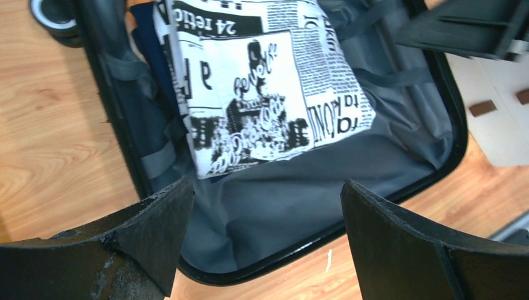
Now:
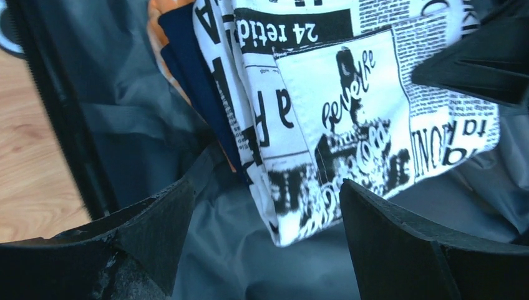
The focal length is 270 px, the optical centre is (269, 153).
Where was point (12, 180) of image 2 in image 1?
[33, 132]
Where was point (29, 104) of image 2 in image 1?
[52, 73]
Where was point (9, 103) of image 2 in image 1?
[36, 72]
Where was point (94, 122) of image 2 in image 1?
[113, 68]
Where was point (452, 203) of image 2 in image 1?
[390, 155]
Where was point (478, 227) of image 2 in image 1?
[407, 167]
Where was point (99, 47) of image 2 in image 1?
[114, 27]
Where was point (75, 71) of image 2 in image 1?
[100, 34]
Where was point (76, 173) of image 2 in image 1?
[102, 93]
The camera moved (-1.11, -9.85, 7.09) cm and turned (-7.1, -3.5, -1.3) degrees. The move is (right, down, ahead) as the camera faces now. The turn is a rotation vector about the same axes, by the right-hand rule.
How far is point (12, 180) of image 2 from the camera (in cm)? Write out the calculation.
Match in image 1: (33, 132)
Lens distortion: small
Corrected for the turn = (33, 132) rotated by (7.1, 3.5, 1.3) degrees = (58, 95)
Shift in y = 95 − 180 = -85 px
Pixels from centre = 95 − 153 = -58 px
Depth = (focal length × move down − pixels from centre × move ahead) ÷ shift = (270 × (-9.85) − (-58) × 7.09) ÷ (-85) = (-2659.5 − (-411.22)) ÷ (-85) = -2248.28 ÷ (-85) = 26.5 cm
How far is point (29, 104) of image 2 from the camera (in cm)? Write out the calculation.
Match in image 1: (52, 73)
Lens distortion: small
Corrected for the turn = (52, 73) rotated by (7.1, 3.5, 1.3) degrees = (71, 35)
Shift in y = 35 − 104 = -69 px
Pixels from centre = 35 − 153 = -118 px
Depth = (focal length × move down − pixels from centre × move ahead) ÷ shift = (270 × (-9.85) − (-118) × 7.09) ÷ (-69) = (-2659.5 − (-836.62)) ÷ (-69) = -1822.88 ÷ (-69) = 26.4 cm
